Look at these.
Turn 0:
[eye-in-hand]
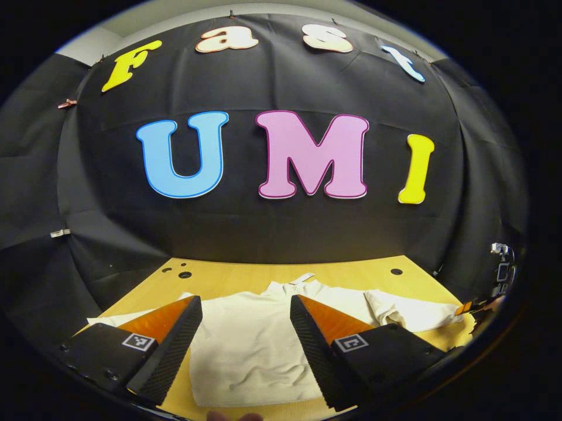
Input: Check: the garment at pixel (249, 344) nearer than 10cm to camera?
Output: No
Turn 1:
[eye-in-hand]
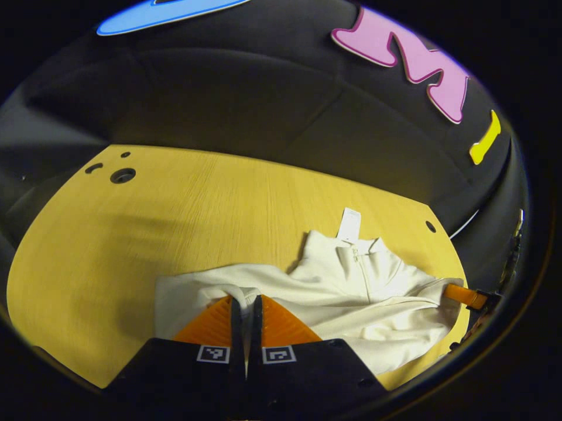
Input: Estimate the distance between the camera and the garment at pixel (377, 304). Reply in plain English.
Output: The camera is 21.5cm from the garment at pixel (377, 304).
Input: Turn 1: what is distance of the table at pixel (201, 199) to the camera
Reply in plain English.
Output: I'd estimate 28.2cm.
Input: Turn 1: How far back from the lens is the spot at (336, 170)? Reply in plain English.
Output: Close to 43.8cm.
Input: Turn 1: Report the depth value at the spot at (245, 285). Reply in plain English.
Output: The spot at (245, 285) sits about 19.3cm away.
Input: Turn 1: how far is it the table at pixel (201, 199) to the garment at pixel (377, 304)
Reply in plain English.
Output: I get 33.2cm.
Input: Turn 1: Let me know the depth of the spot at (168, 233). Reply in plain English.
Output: The camera is 21.8cm from the spot at (168, 233).
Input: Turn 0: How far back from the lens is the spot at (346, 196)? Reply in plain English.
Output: Its depth is about 59.7cm.
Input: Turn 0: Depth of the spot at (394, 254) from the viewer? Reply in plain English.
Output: It's about 72.5cm away.
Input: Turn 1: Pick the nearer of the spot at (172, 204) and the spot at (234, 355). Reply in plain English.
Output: Looks like the spot at (234, 355).
